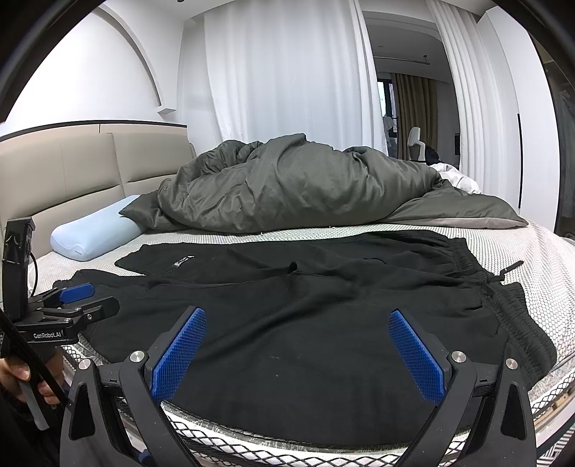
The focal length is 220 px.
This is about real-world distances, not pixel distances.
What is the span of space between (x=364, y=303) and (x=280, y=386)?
140mm

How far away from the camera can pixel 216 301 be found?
11.41 inches

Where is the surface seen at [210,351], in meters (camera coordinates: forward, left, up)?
(0.203, 0.089, -0.112)

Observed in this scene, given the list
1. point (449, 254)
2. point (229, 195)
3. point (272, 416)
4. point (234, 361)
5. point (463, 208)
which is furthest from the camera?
point (229, 195)

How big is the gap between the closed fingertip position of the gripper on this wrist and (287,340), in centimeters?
10.3

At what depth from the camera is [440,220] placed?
58.0cm

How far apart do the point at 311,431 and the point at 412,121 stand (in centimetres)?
423.1

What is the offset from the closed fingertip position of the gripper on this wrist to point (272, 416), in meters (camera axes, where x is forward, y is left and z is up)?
(0.006, 0.019, -0.099)

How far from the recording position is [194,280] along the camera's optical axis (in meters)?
0.386

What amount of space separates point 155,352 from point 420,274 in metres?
0.315

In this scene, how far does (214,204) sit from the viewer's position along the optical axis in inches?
29.44

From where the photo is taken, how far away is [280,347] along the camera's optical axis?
0.205 meters

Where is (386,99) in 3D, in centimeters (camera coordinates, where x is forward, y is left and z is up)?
(319.4, -171.8, 273.2)

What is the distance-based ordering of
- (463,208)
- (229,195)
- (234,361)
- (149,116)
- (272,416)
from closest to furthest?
(272,416) < (234,361) < (463,208) < (229,195) < (149,116)

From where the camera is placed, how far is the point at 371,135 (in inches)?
64.51

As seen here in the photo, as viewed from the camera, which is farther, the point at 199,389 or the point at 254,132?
the point at 254,132

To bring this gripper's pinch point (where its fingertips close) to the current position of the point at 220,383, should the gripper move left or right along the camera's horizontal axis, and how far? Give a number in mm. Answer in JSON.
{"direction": "left", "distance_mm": 70}

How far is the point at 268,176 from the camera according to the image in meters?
0.697

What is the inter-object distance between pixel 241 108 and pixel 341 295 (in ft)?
6.712

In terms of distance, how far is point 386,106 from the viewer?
3.264 metres

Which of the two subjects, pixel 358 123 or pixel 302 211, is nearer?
pixel 302 211

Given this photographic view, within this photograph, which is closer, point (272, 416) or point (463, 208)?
point (272, 416)

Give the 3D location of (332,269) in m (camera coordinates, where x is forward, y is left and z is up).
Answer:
(0.301, -0.053, -0.033)

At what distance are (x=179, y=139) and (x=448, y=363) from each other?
2.275 meters

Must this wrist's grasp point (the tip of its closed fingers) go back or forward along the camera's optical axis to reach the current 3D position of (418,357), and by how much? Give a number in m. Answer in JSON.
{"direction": "back", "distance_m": 0.053}

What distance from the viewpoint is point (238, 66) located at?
1514 mm

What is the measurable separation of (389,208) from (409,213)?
2.71 inches
